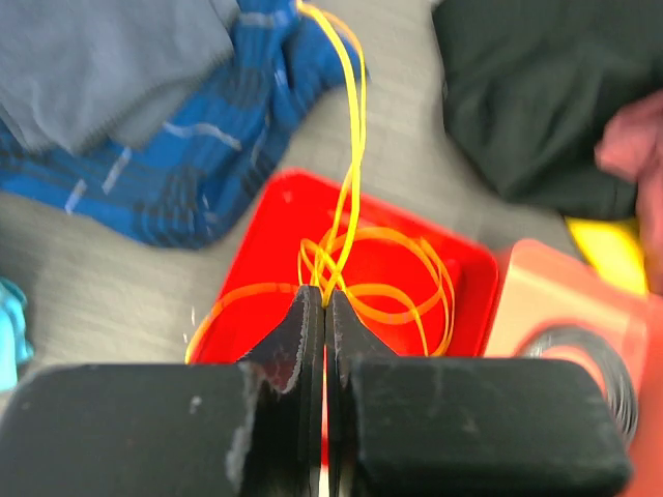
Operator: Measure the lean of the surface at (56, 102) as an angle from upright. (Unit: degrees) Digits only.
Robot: 89
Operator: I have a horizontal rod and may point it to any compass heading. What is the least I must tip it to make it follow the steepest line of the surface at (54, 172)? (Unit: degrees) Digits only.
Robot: 12
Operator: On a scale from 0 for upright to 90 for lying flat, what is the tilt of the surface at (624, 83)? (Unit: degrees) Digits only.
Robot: 50
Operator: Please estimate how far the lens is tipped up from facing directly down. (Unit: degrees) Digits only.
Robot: 13
